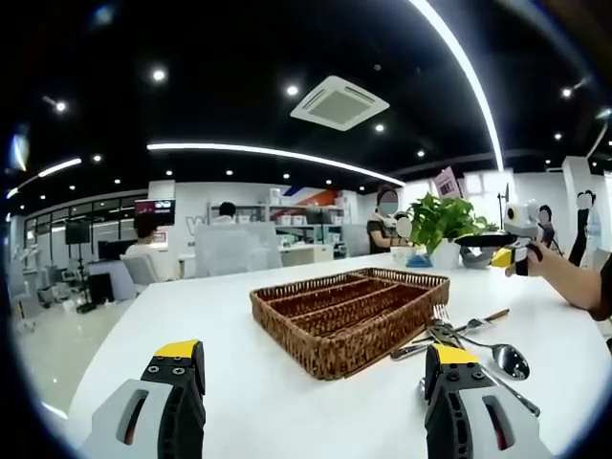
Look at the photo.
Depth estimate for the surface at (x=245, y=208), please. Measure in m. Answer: 4.15
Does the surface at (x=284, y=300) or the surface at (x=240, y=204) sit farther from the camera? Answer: surface at (x=240, y=204)
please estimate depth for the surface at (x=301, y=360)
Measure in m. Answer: 0.21
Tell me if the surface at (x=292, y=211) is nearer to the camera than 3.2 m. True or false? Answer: False
